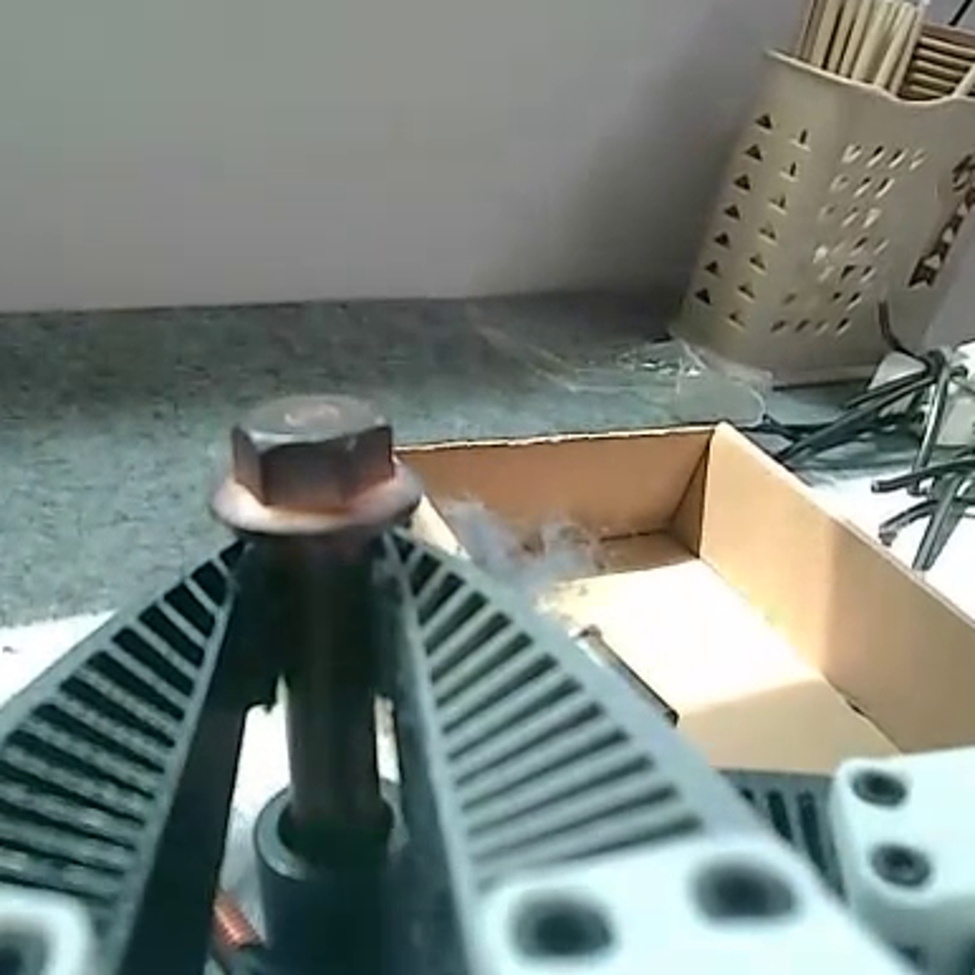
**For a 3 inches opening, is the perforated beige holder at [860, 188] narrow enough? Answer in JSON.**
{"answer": false}

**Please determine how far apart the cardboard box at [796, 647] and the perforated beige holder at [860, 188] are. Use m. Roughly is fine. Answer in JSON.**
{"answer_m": 0.25}

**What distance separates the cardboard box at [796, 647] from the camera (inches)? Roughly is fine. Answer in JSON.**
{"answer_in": 15}

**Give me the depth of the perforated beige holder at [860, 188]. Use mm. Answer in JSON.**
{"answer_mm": 537}

